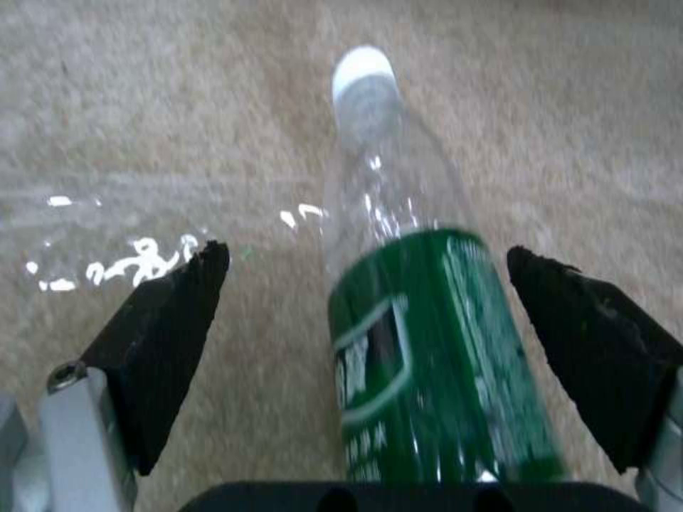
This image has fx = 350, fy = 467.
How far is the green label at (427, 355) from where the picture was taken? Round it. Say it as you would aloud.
Nine centimetres
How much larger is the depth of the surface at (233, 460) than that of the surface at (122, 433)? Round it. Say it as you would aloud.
Six centimetres
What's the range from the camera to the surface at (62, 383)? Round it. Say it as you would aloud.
Six centimetres
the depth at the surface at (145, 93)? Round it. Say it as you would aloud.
Nineteen centimetres
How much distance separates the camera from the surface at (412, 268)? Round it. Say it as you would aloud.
Ten centimetres
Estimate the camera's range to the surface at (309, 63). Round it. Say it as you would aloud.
Twenty-two centimetres
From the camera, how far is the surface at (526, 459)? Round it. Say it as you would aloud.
Eight centimetres
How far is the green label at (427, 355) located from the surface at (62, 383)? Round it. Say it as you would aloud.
Eight centimetres
